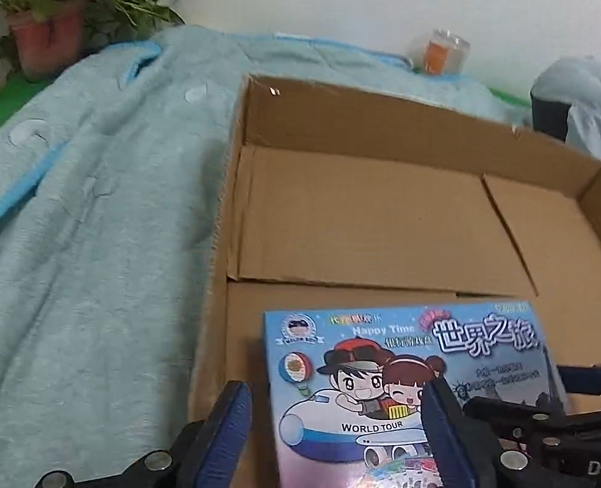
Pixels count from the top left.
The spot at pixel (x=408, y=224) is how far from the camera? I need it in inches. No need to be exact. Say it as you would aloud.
thirteen inches
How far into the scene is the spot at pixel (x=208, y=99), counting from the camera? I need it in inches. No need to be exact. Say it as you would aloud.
eighteen inches
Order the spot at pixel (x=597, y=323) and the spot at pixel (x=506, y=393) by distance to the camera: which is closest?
the spot at pixel (x=506, y=393)
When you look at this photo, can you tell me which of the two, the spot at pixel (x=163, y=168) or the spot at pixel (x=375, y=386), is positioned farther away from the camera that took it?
the spot at pixel (x=163, y=168)
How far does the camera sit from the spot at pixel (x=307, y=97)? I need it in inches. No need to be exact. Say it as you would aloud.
fourteen inches
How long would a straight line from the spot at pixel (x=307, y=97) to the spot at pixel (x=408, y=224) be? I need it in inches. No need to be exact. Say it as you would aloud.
six inches
